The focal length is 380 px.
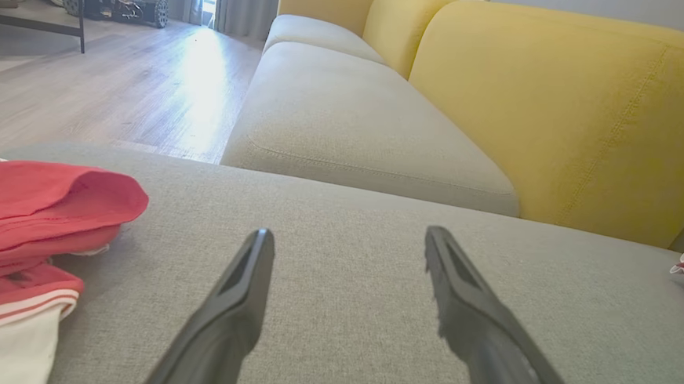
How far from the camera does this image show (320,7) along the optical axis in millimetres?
2694

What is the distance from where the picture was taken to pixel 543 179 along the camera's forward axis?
741 millimetres

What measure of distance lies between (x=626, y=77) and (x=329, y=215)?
1.887 ft

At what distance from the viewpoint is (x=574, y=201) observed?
2.274 feet

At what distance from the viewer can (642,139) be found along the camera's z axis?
2.049 ft

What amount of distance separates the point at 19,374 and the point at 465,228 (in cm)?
40.7

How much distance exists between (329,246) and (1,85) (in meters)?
1.642

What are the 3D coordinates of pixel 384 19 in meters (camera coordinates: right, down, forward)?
(0.241, -0.971, 2.178)

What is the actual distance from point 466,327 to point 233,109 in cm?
181.0

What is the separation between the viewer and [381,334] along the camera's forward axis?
0.873 ft

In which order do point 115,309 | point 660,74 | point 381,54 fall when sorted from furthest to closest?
1. point 381,54
2. point 660,74
3. point 115,309

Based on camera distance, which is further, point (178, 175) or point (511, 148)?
point (511, 148)

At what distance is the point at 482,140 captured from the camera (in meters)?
0.977

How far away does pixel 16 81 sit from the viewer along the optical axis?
1433 mm

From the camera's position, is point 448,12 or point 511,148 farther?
point 448,12

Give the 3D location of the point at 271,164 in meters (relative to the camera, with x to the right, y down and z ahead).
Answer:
(-0.113, -0.044, 0.624)

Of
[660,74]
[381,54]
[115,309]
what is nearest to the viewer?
[115,309]

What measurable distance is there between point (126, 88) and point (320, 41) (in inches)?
33.76

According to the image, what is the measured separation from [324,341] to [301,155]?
42.0 cm

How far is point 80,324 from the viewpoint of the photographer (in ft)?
0.730

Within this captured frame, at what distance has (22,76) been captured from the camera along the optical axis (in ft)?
4.864

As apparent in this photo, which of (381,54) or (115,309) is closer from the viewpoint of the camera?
(115,309)

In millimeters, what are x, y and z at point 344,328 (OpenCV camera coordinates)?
(2, 95, 263)
